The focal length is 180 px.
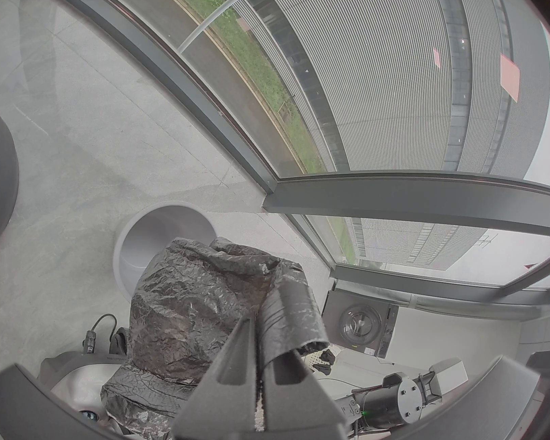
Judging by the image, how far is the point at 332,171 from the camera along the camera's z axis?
2.386 feet

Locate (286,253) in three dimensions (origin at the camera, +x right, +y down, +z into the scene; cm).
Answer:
(7.5, 21.5, 110.6)

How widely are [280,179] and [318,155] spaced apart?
10.05 inches

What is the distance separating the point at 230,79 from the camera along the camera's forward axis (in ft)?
1.497

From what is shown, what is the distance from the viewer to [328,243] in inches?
58.96

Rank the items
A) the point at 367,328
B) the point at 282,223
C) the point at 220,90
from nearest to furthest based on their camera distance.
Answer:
the point at 220,90 → the point at 282,223 → the point at 367,328

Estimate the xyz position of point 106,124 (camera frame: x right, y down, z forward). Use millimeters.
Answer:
(-431, -256, 298)

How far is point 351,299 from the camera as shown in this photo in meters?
1.886

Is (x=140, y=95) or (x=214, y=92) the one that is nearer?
(x=140, y=95)

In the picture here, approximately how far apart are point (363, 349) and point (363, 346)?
0.038 m

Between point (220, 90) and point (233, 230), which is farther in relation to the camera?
point (233, 230)

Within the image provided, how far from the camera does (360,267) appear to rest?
181.5 centimetres

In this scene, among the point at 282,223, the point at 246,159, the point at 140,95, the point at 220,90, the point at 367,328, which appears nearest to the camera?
the point at 140,95

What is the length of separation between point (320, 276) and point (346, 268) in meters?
0.434

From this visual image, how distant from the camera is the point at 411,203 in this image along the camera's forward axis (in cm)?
52.3

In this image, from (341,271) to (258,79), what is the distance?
196.3 cm

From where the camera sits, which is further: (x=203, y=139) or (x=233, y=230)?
(x=233, y=230)

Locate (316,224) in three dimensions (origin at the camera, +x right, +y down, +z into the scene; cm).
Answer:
(29.3, 2.8, 122.4)

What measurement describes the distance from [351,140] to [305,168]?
24.7 centimetres

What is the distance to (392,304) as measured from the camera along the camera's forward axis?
5.399ft

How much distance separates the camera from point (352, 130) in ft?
1.702

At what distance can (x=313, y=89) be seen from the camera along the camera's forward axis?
43.2cm

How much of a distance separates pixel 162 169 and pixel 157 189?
0.063 m
